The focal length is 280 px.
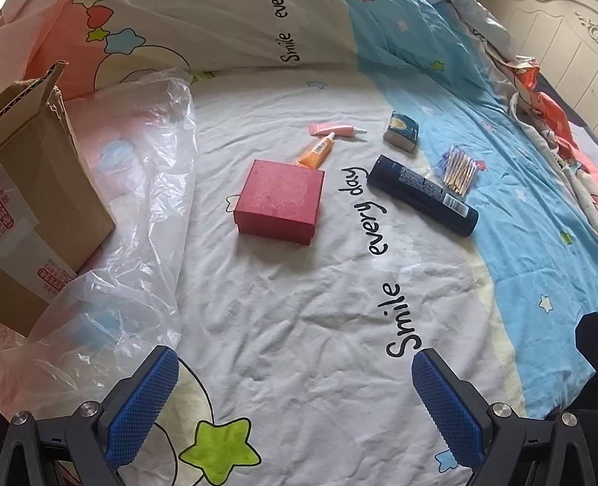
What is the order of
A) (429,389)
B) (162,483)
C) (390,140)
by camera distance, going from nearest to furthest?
(429,389)
(162,483)
(390,140)

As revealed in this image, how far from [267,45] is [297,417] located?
1.685 ft

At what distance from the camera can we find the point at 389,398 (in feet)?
0.648

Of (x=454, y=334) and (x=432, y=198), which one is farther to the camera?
(x=432, y=198)

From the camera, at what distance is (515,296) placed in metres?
0.259

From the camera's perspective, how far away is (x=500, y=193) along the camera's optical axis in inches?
13.82

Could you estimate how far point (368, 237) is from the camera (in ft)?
0.894

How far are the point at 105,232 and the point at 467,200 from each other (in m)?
0.423

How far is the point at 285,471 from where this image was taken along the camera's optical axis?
0.528 ft

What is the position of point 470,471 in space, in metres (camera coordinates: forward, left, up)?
(0.158, -0.159, -0.201)

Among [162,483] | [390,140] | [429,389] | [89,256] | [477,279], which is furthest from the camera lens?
[390,140]

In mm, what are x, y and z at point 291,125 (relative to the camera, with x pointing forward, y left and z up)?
(353, 9, 155)

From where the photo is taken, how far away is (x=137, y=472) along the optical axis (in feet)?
0.464

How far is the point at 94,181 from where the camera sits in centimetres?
21.4

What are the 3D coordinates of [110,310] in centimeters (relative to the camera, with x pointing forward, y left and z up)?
(16.4, 13.3, -4.5)

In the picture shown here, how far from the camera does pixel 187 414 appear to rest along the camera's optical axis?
6.88 inches

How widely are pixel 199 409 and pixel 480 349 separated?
262mm

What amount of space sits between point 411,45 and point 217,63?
1.223 ft

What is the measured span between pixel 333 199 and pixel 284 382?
18.6 centimetres

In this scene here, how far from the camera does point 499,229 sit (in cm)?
30.9

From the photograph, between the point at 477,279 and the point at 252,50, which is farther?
the point at 252,50

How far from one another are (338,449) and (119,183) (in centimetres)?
34.8

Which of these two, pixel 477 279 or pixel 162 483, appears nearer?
pixel 162 483
